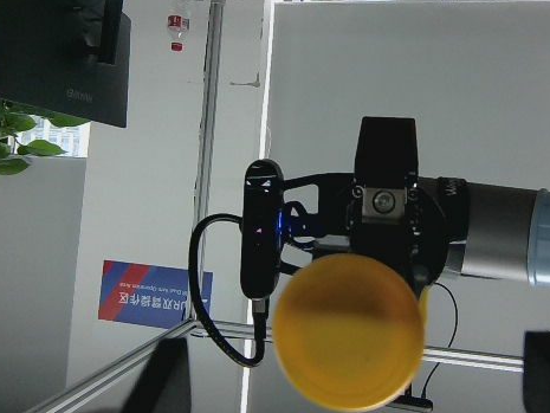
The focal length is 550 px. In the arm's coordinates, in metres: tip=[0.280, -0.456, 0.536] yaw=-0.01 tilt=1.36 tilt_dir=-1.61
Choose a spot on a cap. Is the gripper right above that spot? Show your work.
Cap: at (347, 334)
Going straight down, the gripper lands at: (358, 275)
Offset right in the picture ≈ -0.002 m
Offset up in the picture ≈ 0.006 m (as if seen from straight overhead; perspective puts the point's pixel below the landing spot)
Picture right, in the arm's axes = (cos(yaw), sin(yaw)) = (cos(-0.01), sin(-0.01)) = (1.000, -0.010)
Picture up, in the arm's axes = (-sin(yaw), cos(yaw)) = (0.010, 1.000)
Move = offset right × picture right + offset up × picture up = -0.002 × (1.000, -0.010) + 0.006 × (0.010, 1.000) = (-0.002, 0.006) m
New position = tip + move = (0.280, -0.456) + (-0.002, 0.006) = (0.278, -0.450) m
Length of the move = √((-0.002)² + 0.006²) = 0.006 m
Lined up (within 0.02 m)? 0.006 < 0.02, so yes
